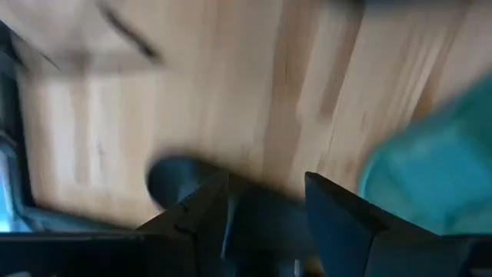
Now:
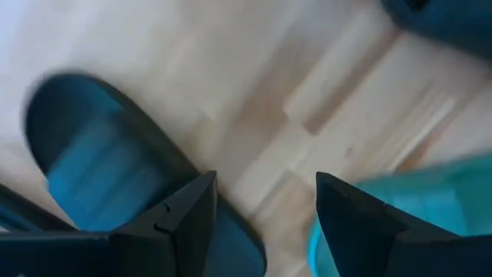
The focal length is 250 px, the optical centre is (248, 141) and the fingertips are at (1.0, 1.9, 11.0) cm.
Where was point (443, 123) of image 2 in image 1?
[440, 60]
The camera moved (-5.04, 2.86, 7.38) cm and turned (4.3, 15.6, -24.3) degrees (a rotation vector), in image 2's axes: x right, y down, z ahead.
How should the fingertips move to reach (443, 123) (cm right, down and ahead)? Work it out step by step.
Same point in image 1: (440, 60)
Lens distortion: small
Without the rotation = (440, 60) rotated by (-4.3, -15.6, 24.3) degrees = (358, 149)
Disparity in x = 358 - 443 = -85 px
Pixels from centre = 358 - 248 = 110 px
Depth = (focal length · move right - pixels from centre · move ahead) / disparity = (250 · (-5.04) - 110 · 7.38) / (-85) = (-1260 - 811.8) / (-85) = -2071.8 / (-85) = 24.4 cm
Right of the camera ≈ 19.4 cm
Down from the camera ≈ -1.8 cm
Offset = (right, down, depth) - fingertips = (19.4, -1.8, 24.4) - (1.0, 1.9, 11.0) = (18.4, -3.7, 13.4) cm
Between the fingers? no
